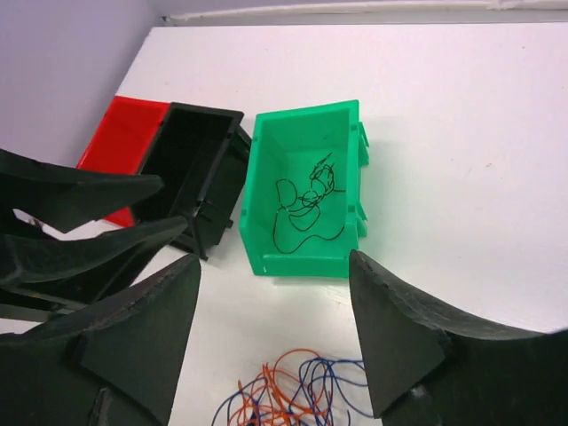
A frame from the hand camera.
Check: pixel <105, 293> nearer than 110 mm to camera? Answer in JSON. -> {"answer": false}
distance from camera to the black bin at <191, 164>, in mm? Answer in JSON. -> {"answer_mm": 513}
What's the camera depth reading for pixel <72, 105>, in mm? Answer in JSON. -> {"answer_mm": 625}
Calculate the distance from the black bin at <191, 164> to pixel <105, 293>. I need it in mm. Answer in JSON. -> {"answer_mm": 320}
